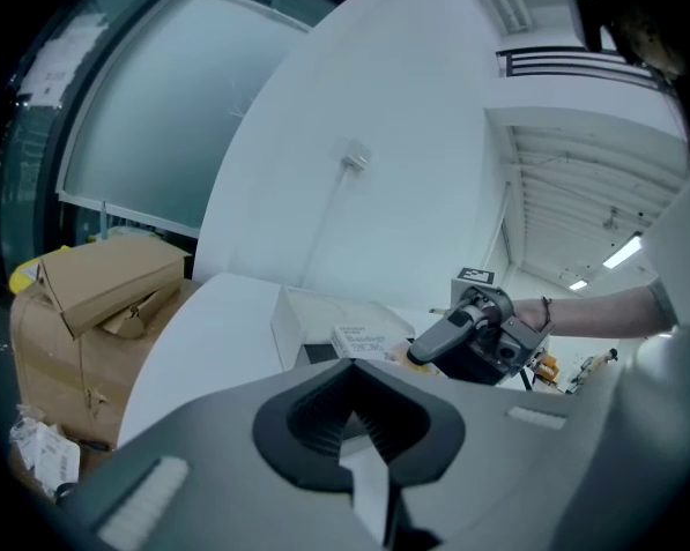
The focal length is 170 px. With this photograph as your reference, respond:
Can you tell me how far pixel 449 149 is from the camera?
752 mm

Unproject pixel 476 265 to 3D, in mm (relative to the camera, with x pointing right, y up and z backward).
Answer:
(1406, 109, -1582)

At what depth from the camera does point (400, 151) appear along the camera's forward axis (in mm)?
616

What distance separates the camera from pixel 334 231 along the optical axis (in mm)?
615

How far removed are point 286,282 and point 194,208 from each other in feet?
1.769

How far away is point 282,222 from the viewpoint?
51.0 cm

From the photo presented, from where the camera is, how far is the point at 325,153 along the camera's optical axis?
487 millimetres

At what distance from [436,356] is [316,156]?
588 mm

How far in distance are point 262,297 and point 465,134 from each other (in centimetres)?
140.0

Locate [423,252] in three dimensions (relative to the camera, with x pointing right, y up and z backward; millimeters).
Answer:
(451, 133, -938)

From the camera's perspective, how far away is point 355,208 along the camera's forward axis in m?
0.621

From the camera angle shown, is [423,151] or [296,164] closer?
[296,164]

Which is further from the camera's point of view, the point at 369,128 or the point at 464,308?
the point at 369,128

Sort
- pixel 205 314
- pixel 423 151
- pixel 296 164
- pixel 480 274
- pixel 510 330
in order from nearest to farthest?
pixel 510 330 < pixel 480 274 < pixel 205 314 < pixel 296 164 < pixel 423 151

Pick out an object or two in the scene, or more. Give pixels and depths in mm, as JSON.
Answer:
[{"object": "package", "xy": [358, 342], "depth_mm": 177}]

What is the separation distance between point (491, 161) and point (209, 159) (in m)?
2.011

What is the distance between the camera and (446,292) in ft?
4.365

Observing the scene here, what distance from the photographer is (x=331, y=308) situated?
312 millimetres
